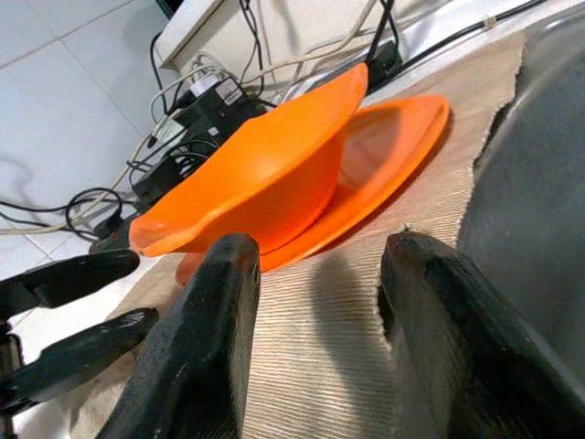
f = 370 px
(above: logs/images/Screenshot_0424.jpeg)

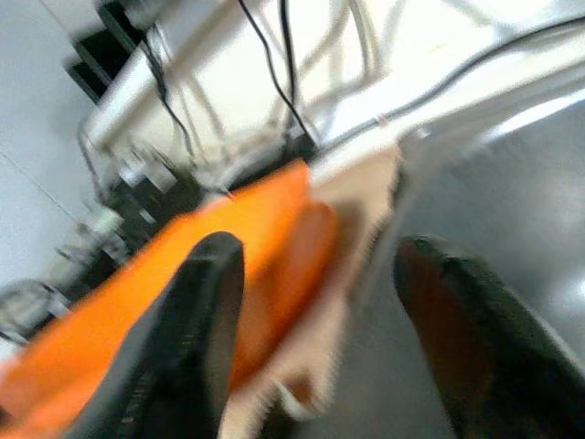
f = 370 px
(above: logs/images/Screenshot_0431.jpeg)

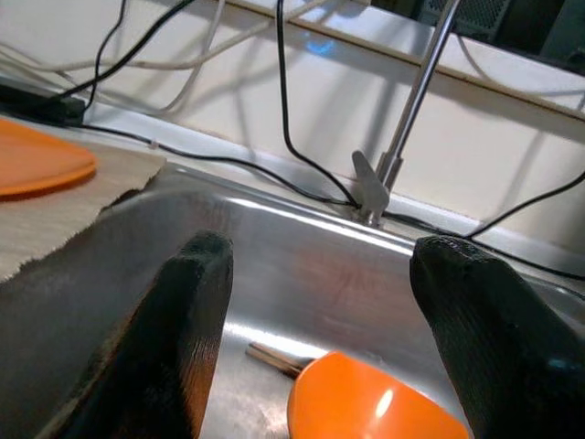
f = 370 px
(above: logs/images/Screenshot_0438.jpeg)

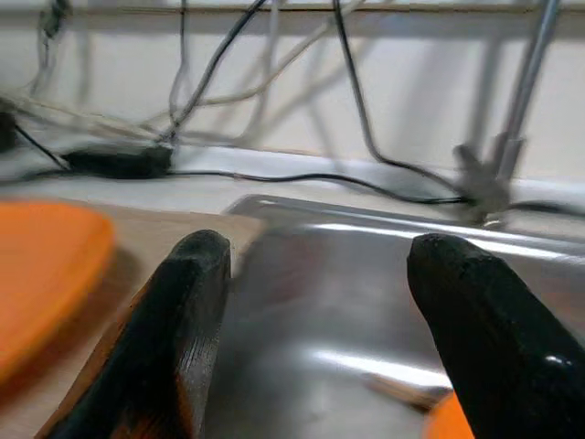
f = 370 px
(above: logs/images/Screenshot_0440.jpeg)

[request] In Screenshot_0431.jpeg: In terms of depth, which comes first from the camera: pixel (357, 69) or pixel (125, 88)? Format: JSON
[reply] {"result": "pixel (357, 69)"}
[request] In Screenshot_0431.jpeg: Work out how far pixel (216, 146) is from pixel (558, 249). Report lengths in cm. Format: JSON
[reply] {"result_cm": 46.7}
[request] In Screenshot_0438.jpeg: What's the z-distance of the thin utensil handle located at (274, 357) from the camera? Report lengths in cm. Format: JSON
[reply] {"result_cm": 43.4}
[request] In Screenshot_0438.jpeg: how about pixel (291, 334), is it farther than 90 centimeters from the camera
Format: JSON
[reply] {"result": false}
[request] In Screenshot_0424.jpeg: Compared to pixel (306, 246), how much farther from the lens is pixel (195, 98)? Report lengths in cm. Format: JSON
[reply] {"result_cm": 41.4}
